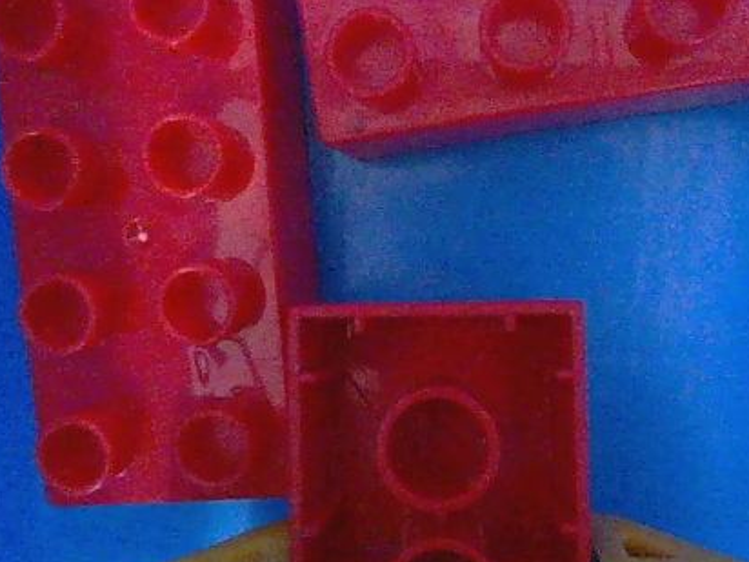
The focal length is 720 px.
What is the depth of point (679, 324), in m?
0.101
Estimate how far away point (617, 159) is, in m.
0.100
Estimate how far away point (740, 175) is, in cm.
9.8
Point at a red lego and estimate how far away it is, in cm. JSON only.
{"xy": [148, 73], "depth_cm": 8.1}
